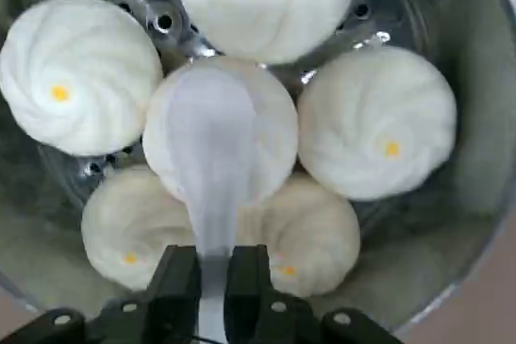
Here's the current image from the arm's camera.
one of the large buns how wide
Measure in m. Digits only.

0.069

The spoon — depth (m)? Digits only.

0.141

